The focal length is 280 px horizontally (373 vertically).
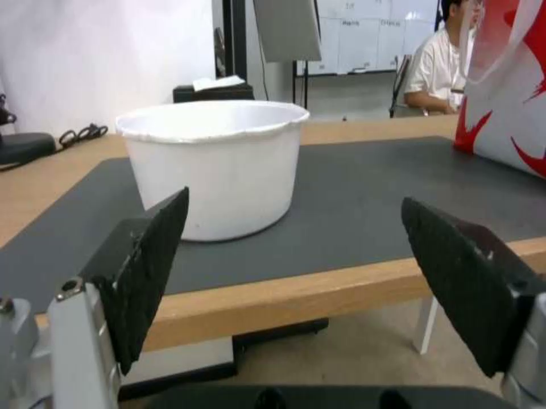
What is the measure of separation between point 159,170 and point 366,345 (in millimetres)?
1198

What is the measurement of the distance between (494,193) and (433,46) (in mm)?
1940

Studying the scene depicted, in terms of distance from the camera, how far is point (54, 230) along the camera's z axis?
337 mm

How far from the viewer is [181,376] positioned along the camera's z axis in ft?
3.517

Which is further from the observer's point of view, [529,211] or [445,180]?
[445,180]

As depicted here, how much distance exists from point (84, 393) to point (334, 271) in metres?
0.245

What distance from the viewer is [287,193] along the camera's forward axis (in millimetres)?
343

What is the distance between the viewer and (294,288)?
263 millimetres

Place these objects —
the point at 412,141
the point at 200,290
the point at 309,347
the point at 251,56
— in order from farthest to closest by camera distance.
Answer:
the point at 251,56 > the point at 309,347 > the point at 412,141 > the point at 200,290

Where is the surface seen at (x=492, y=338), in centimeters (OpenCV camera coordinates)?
(6.3, 2.9, 7.9)

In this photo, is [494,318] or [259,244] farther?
[259,244]

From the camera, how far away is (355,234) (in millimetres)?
330

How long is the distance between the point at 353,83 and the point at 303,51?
1496 mm

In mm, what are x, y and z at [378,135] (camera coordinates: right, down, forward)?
(281, -139, 733)

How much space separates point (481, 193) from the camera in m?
0.419

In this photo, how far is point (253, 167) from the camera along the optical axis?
0.292 metres

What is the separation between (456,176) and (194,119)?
45.3 centimetres

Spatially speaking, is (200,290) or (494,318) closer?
(494,318)

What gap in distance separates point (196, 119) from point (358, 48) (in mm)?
2903

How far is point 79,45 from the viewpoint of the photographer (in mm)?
726

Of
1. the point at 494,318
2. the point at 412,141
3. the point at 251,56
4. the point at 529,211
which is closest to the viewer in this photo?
the point at 494,318

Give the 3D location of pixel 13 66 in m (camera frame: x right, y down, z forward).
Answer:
(-0.675, -0.270, 0.709)

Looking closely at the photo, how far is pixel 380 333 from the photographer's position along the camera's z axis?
4.211 feet
